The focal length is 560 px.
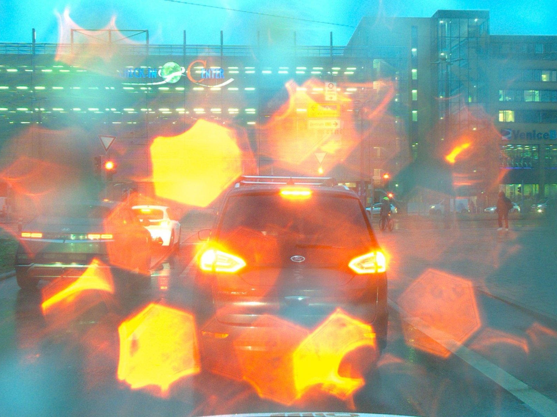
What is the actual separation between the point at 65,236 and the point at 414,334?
698 centimetres

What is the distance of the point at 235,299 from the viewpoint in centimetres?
464

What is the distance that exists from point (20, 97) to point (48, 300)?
7949cm

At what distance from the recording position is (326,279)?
4.70 meters

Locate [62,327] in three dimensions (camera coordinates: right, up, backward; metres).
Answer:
(-3.62, -1.90, -9.48)

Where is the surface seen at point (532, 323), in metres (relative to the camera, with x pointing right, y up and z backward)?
(3.46, -1.49, -7.61)

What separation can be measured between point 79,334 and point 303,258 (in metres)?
6.36

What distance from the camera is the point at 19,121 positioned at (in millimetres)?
80136

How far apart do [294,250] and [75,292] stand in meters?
6.15

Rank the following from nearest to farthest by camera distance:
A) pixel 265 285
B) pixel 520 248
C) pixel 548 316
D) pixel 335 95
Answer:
pixel 265 285 → pixel 548 316 → pixel 520 248 → pixel 335 95

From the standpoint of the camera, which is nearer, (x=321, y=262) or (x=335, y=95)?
(x=321, y=262)

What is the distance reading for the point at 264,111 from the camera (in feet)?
89.2

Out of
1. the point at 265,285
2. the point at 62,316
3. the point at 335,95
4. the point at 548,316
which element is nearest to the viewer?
the point at 265,285

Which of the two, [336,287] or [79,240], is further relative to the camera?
[79,240]

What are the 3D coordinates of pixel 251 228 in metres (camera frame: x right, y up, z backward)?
(-0.23, -0.16, -4.79)

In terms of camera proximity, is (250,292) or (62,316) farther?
(62,316)

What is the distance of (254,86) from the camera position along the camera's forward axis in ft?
88.0

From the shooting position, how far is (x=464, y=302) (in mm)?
8965

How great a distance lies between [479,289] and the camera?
32.6 ft

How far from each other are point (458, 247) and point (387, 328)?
13.0 m

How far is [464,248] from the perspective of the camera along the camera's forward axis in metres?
16.7

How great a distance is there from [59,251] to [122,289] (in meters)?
1.25

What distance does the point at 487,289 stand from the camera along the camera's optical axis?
32.7 ft
